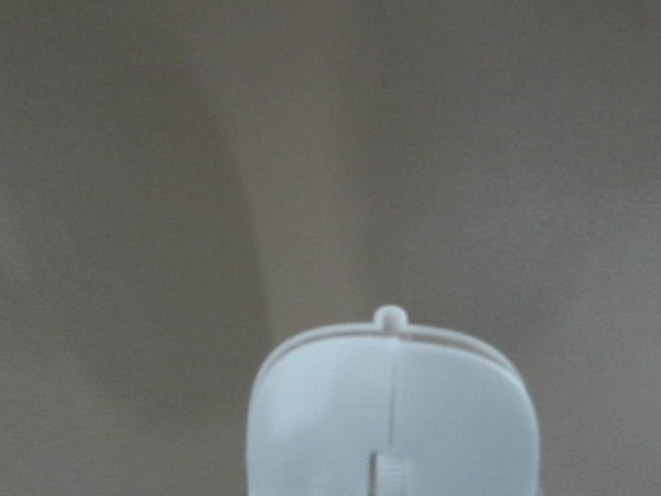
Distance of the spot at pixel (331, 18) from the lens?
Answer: 0.155 meters
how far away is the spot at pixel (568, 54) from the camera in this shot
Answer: 0.172 meters
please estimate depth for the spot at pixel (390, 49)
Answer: 0.162 meters
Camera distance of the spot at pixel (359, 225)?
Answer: 0.187 meters
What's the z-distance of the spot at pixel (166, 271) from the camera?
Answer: 0.182 meters
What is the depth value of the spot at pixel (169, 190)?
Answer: 0.170 meters
